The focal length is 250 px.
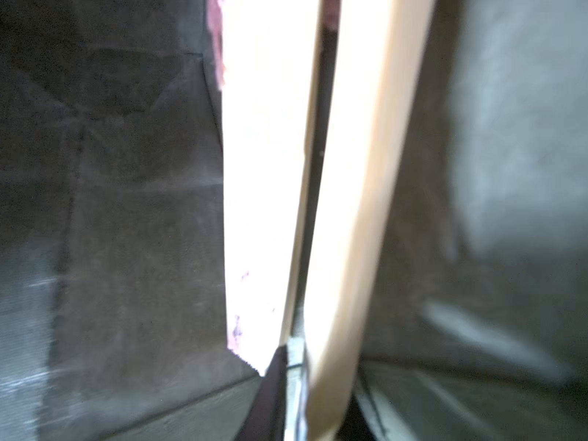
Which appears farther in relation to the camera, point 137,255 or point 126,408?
point 137,255

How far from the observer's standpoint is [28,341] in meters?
0.110

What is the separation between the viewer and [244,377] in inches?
5.55

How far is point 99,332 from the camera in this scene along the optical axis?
120 mm

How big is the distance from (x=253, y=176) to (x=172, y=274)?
0.083 meters

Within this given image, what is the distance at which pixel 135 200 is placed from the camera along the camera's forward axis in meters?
0.163

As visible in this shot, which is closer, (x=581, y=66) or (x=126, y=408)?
(x=581, y=66)

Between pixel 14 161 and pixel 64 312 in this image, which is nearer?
pixel 64 312

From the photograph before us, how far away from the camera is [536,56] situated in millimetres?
45

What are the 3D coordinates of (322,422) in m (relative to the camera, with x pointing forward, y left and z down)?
(0.071, -0.008, 0.054)

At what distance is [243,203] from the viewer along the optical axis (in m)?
0.119

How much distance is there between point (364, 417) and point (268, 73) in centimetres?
10.4

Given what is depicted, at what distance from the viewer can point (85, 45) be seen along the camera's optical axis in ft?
0.694

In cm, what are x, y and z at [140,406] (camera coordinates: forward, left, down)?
(11.5, 7.0, 7.9)

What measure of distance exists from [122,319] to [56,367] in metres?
0.027

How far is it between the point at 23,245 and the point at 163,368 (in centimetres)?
9.0

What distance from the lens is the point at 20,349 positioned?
108 millimetres

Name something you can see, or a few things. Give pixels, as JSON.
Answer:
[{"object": "folding fan", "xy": [352, 190]}]
